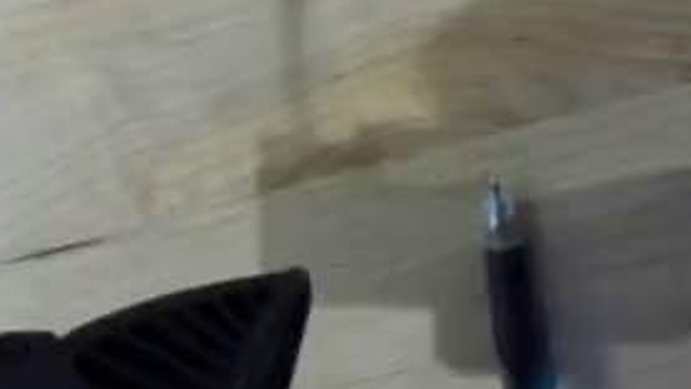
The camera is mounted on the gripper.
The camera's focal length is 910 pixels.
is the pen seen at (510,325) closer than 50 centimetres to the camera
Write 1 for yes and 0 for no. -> 1
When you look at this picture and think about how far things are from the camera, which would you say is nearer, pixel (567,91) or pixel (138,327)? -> pixel (138,327)
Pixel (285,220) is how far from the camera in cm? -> 26.2
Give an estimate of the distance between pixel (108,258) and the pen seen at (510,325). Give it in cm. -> 11.8
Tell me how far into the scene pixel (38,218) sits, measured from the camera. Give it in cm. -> 28.1
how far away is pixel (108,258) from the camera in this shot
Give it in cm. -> 27.9
